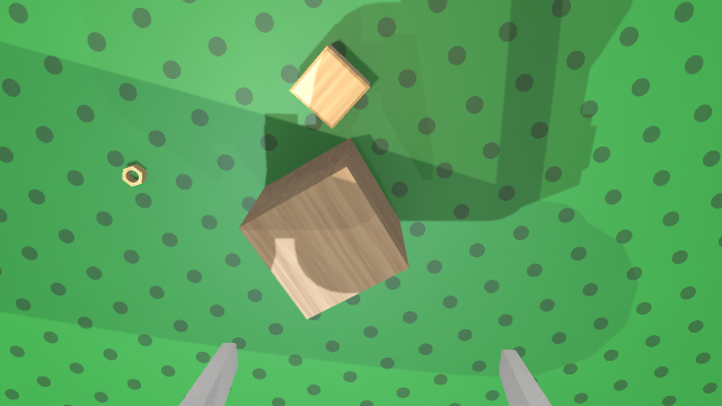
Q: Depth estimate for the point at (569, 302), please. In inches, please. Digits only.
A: 10.2
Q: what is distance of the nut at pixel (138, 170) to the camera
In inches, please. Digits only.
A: 8.9
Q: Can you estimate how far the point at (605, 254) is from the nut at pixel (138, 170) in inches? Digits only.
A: 9.9
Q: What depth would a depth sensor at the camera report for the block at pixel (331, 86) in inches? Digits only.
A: 7.5
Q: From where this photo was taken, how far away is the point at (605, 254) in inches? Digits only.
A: 9.7
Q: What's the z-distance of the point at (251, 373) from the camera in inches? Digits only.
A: 10.9
